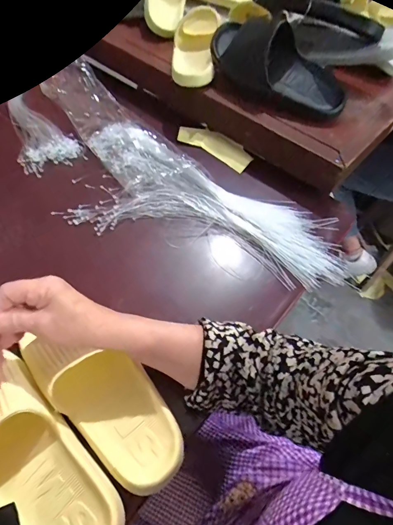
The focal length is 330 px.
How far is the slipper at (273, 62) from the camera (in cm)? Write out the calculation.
Edge pixels: (236, 32), (339, 114)
Real span across the line of sight: about 23.8 cm
Span in pixels = sqrt((339 - 236)^2 + (114 - 32)^2) = 132 px
Depth = focal length * real span / span in pixels = 330 * 23.8 / 132 = 59.5 cm
